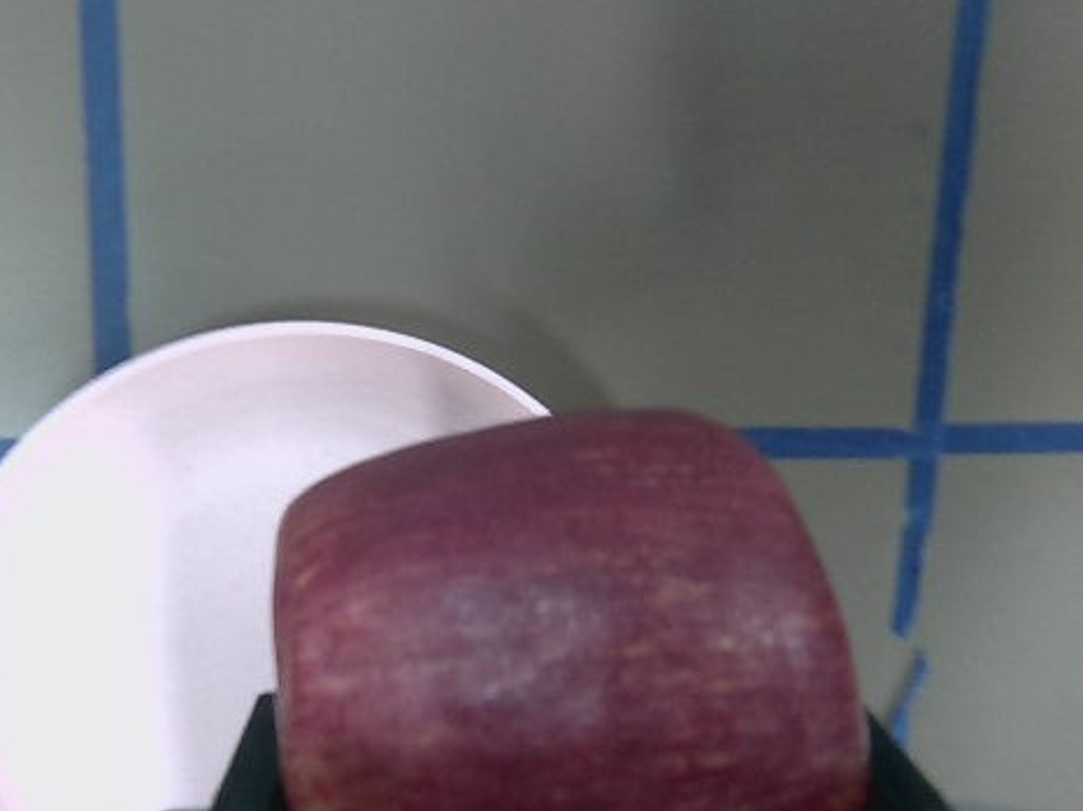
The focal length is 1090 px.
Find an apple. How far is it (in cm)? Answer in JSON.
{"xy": [575, 721], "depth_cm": 10.6}
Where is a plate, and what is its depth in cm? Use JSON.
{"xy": [98, 633], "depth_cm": 30.7}
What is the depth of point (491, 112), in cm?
29.9
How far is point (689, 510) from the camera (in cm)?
11.9
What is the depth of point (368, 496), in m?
0.127
